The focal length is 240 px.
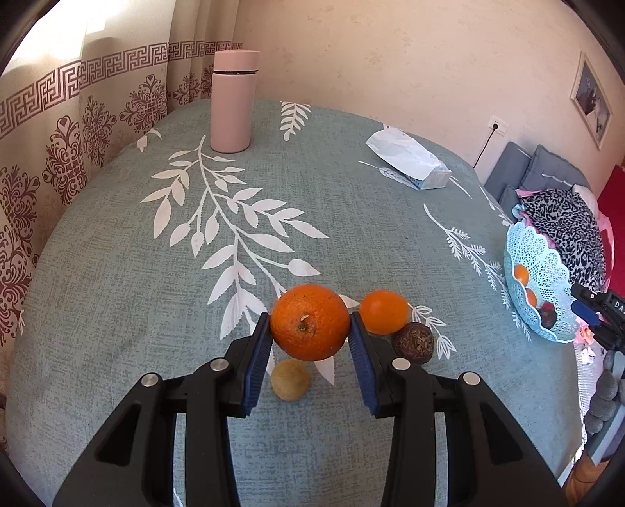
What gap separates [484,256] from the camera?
1.011 ft

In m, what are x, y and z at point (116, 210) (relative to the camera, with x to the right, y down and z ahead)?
(-0.209, -0.050, 0.194)

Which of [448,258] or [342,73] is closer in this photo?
[448,258]

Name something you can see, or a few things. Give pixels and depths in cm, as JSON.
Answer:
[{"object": "small yellowish fruit", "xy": [291, 379], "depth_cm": 13.6}, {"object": "bench", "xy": [116, 273], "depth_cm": 16.1}, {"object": "dark wrinkled fruit", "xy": [413, 343], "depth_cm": 17.1}]

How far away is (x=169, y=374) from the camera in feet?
0.432

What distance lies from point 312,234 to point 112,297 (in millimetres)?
203

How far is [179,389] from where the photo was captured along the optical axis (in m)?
0.065

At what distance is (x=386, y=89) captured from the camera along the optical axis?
3.082 feet

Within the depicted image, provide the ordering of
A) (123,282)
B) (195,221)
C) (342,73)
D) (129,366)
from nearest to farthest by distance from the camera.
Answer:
(129,366), (123,282), (195,221), (342,73)

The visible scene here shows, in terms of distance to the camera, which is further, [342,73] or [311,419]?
[342,73]

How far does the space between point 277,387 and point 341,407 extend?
0.050 metres

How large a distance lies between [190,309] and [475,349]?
0.277 m

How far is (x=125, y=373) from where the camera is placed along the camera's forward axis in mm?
118

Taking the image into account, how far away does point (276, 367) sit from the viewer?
144 mm

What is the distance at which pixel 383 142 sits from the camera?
1.168 feet

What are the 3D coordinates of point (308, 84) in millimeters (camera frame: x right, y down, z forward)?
(-9, -820, 923)

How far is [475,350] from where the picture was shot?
0.644ft

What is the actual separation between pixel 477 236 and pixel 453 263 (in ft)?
0.413
